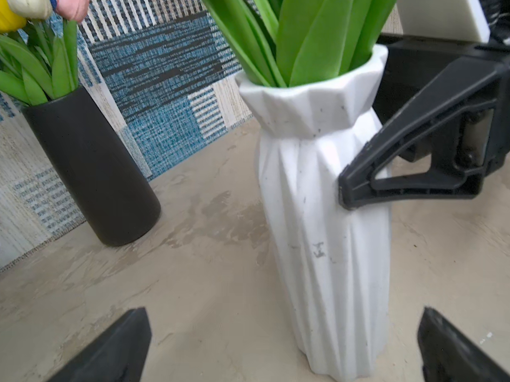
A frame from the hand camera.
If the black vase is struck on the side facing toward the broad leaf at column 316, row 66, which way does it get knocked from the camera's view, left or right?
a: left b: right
a

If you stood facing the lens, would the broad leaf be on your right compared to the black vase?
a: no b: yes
a

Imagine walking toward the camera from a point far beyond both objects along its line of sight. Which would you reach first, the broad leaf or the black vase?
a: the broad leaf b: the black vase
b

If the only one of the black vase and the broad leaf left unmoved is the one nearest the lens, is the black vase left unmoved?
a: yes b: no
b

